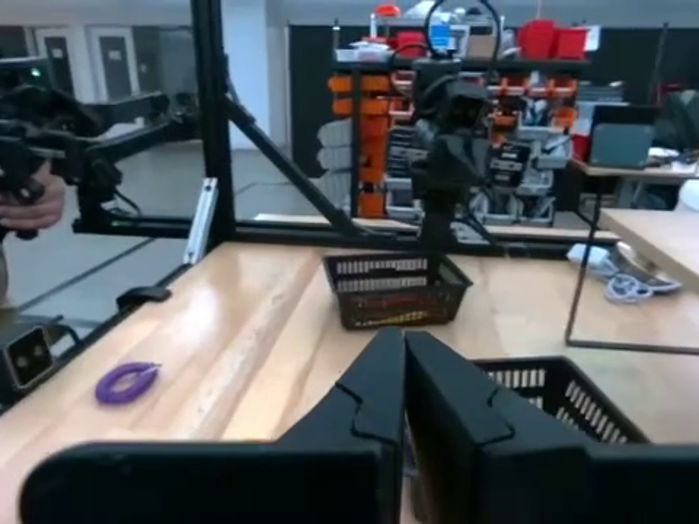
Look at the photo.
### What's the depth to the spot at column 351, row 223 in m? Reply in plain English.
The distance between the camera and the spot at column 351, row 223 comes out to 0.77 m.

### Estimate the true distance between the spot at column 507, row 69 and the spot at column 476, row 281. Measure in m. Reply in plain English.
In the real scene, the spot at column 507, row 69 and the spot at column 476, row 281 are separated by 1.72 m, point to point.

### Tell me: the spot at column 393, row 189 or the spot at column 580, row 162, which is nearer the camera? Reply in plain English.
In the depth comparison of the spot at column 393, row 189 and the spot at column 580, row 162, the closer one is the spot at column 580, row 162.

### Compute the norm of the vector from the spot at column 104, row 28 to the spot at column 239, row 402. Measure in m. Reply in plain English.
The Euclidean distance from the spot at column 104, row 28 to the spot at column 239, row 402 measures 5.01 m.

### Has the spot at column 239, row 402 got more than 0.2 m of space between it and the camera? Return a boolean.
true

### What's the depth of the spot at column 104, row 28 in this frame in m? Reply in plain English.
The spot at column 104, row 28 appears at a camera distance of 4.31 m.

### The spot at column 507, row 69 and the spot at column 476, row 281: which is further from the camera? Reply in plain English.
Of the spot at column 507, row 69 and the spot at column 476, row 281, the one with the larger depth is the spot at column 507, row 69.

